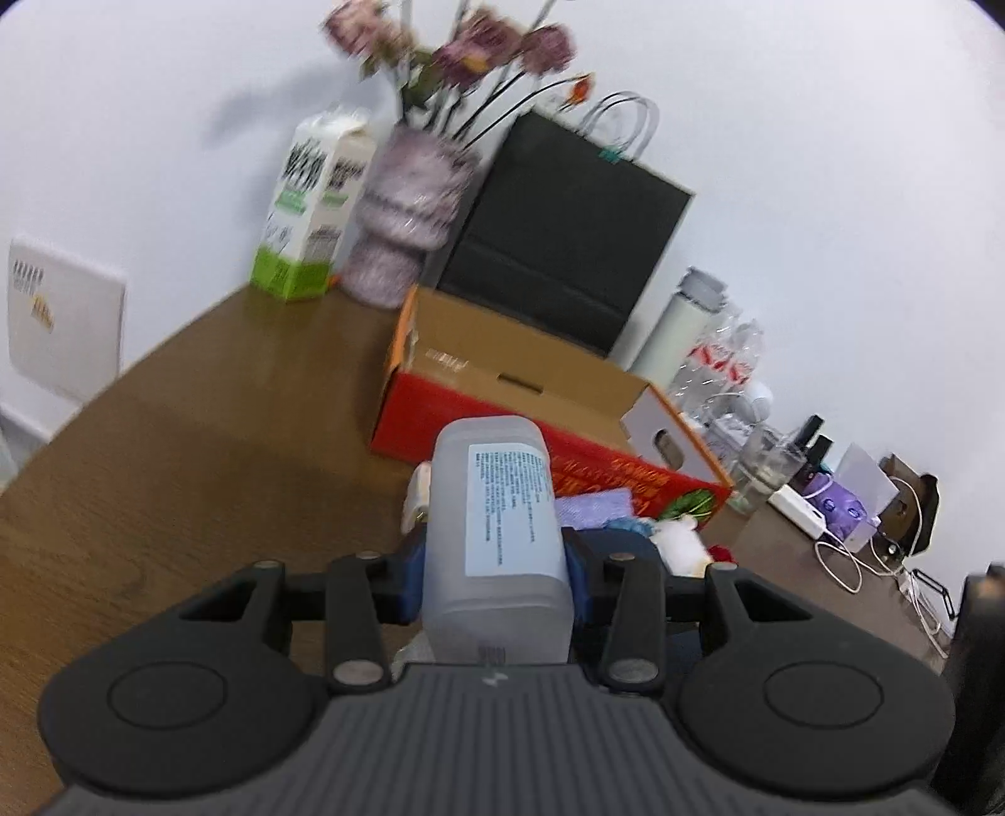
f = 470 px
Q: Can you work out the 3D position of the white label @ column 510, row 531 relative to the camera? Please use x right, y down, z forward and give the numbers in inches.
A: (0.1, 1.2, 4.8)
